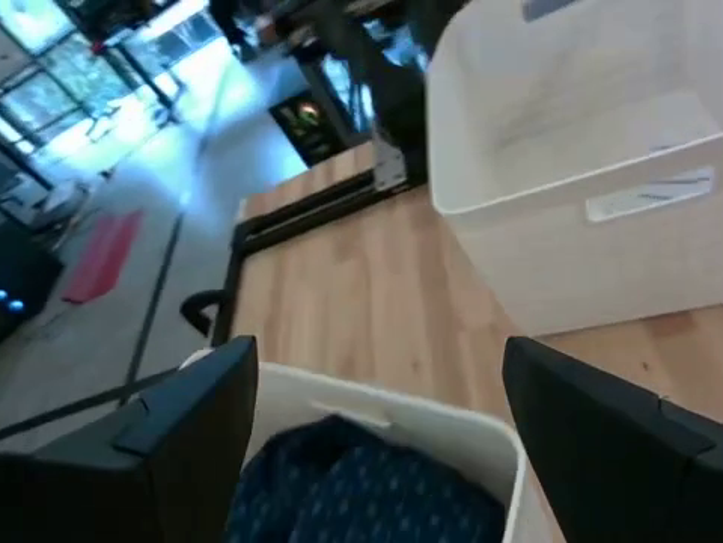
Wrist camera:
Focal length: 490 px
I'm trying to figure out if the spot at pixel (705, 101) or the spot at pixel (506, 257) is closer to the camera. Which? spot at pixel (506, 257)
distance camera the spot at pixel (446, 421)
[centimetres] 27
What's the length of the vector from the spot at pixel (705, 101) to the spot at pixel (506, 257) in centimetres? 40
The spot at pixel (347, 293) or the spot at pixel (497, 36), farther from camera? spot at pixel (347, 293)
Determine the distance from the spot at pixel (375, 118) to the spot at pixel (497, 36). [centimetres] 19
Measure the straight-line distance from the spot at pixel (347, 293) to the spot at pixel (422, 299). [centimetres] 13
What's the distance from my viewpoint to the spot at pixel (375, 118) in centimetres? 71
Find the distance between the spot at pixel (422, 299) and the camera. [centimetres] 64
